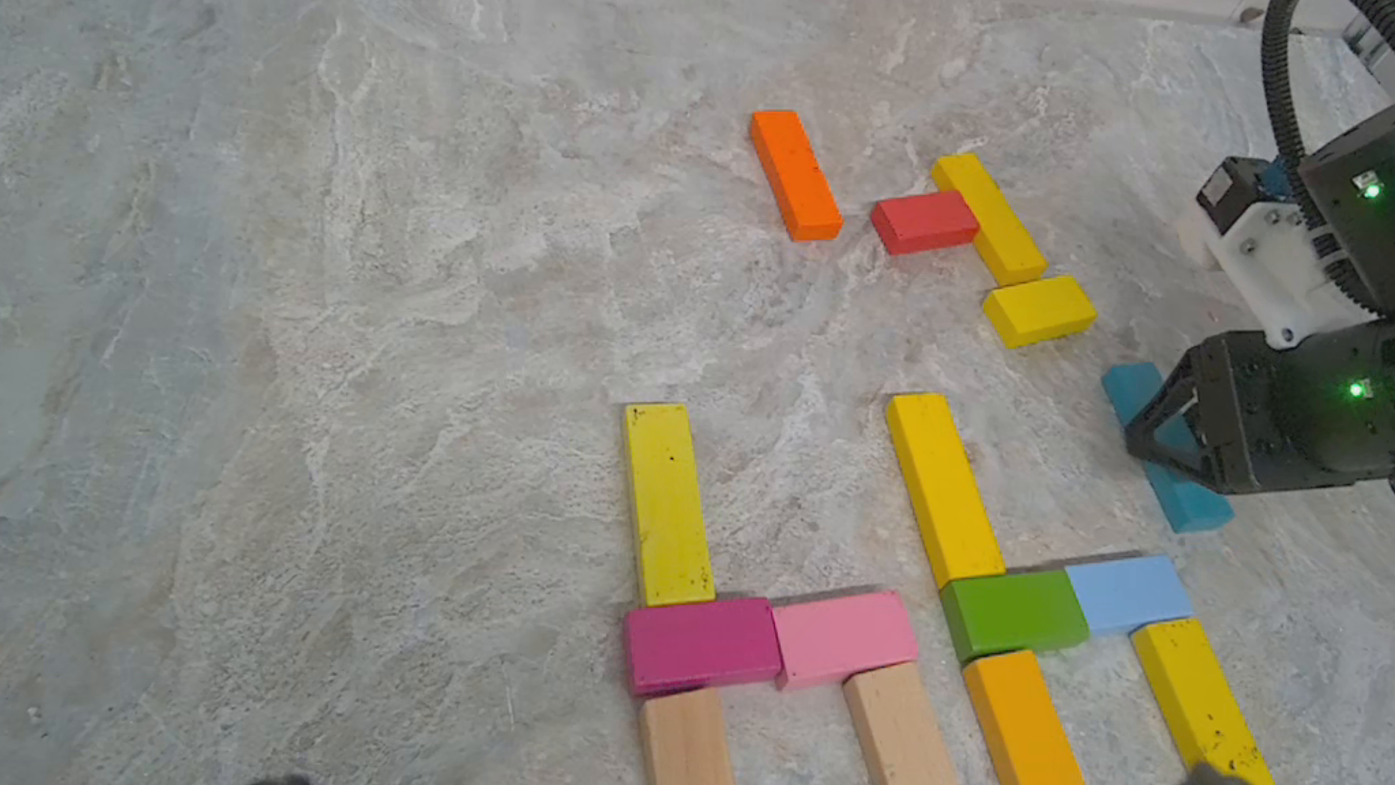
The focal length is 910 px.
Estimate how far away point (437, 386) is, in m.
0.401
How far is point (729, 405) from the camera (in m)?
0.436
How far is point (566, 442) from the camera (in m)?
0.401
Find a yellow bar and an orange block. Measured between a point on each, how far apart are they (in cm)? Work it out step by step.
Yellow bar: at (955, 526), depth ≈ 41.5 cm
Orange block: at (782, 145), depth ≈ 53.8 cm
Offset in the image plane ≈ 19.5 cm
Depth offset = 53.8 - 41.5 = 12.3 cm
Distance = √(offset in the image plane² + depth offset²) = √(19.5² + 12.3²) = 23.1 cm
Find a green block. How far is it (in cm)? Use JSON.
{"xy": [1010, 611], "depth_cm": 39.8}
